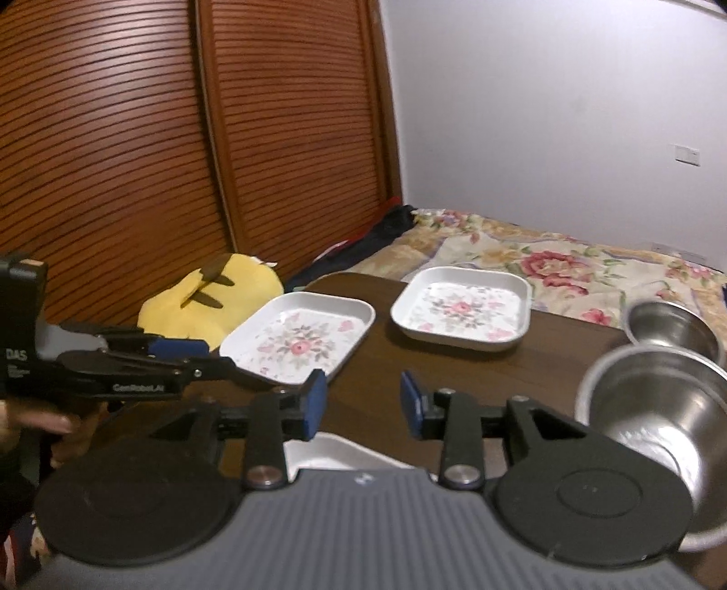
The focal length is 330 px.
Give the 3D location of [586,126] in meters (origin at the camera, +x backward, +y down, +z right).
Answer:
(-1.377, -0.950, 1.217)

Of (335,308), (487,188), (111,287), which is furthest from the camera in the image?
(487,188)

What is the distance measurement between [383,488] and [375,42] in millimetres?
1414

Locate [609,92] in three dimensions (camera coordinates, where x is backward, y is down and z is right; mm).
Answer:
(-1189, -1114, 1314)

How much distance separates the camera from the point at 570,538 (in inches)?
1.37

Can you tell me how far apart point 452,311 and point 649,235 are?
74.38 inches

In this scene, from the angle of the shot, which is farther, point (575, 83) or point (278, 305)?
point (575, 83)

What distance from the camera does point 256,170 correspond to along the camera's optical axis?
2.745 ft

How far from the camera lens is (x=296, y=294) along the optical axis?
42.3cm

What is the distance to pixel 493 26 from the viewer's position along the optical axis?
135.8 cm

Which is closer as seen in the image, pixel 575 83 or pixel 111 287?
pixel 111 287

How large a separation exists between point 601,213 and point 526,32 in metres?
1.138

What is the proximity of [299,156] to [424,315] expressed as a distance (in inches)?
30.48

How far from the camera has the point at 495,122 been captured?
1.688 metres

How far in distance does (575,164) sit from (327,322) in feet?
6.067

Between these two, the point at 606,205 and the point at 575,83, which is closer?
the point at 575,83

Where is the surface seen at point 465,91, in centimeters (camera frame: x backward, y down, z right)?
(-168.6, -124.9, 60.3)

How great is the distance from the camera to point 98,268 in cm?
56.5

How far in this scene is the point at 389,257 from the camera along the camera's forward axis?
1.078 metres

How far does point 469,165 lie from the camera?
192.2cm

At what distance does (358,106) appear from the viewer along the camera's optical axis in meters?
1.095

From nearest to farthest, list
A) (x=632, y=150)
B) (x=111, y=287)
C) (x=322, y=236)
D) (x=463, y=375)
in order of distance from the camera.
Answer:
(x=463, y=375) → (x=111, y=287) → (x=322, y=236) → (x=632, y=150)

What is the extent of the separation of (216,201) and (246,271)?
23.3cm
